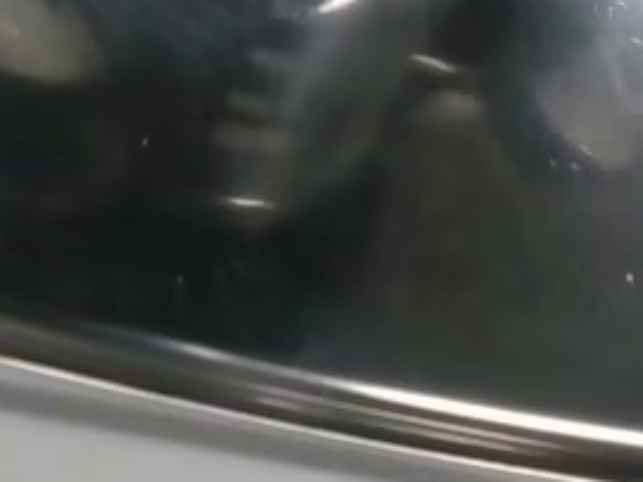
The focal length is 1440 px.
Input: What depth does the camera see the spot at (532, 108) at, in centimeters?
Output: 16.2
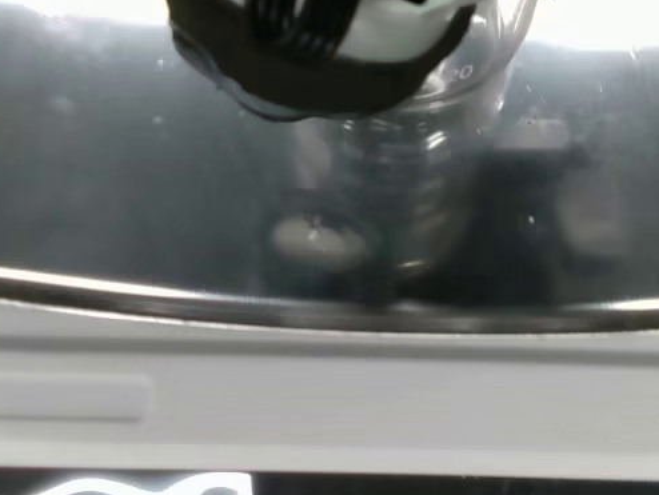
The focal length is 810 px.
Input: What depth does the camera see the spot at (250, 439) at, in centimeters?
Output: 15.5
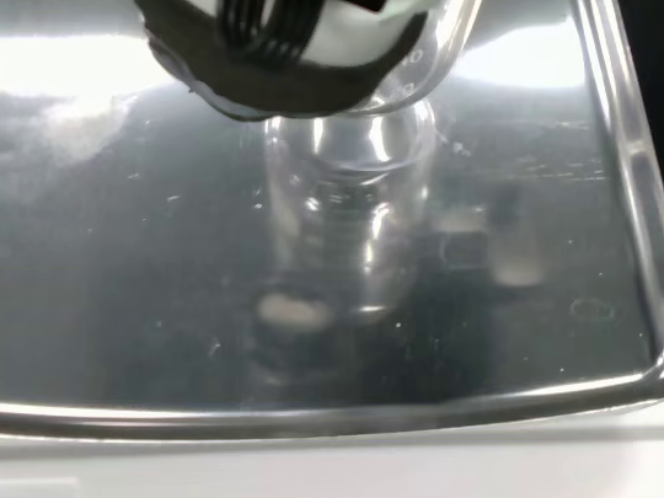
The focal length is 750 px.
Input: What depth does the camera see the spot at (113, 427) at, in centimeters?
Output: 15.9
